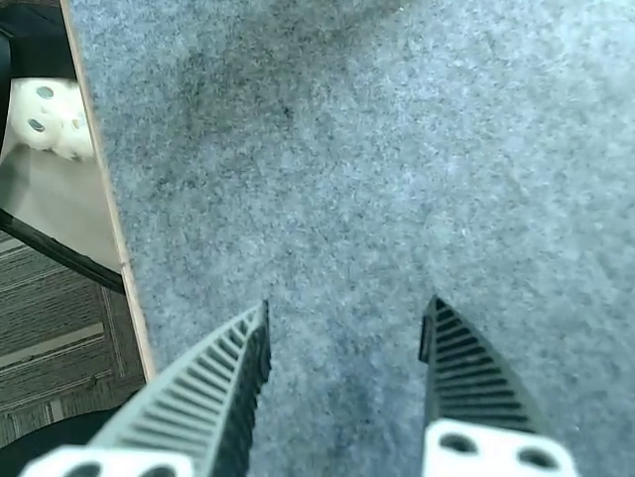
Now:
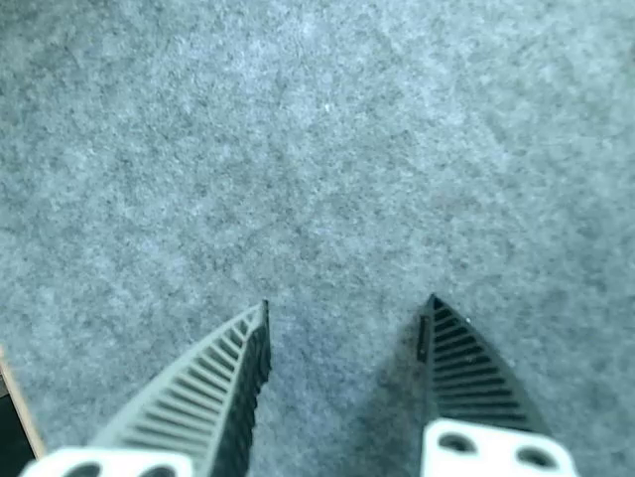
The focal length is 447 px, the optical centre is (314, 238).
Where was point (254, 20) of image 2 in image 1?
[409, 153]
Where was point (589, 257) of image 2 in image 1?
out of view
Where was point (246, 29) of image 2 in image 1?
[402, 159]
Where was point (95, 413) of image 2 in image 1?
hidden
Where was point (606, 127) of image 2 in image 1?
out of view
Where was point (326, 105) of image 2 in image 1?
[461, 231]
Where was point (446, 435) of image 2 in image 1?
on the gripper
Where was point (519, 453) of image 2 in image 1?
on the gripper
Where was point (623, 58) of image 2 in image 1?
out of view
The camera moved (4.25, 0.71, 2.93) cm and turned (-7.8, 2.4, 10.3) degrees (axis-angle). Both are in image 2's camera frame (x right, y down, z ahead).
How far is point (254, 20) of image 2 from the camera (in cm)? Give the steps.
Same point in image 1: (409, 153)
Lens distortion: small
Without the rotation = (409, 153) rotated by (7.8, -2.4, -10.3) degrees = (370, 74)
Parallax in x = 370 - 254 = 116 px
Pixels from centre = 370 - 314 = 56 px
Depth = (focal length * move right - pixels from centre * move ahead) / parallax = (447 * 4.25 - 56 * 2.93) / 116 = (1899.75 - 164.08) / 116 = 1735.67 / 116 = 15.0 cm
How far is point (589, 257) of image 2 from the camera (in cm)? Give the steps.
Same point in image 1: out of view, so can't triangulate
Depth: about 13.3 cm
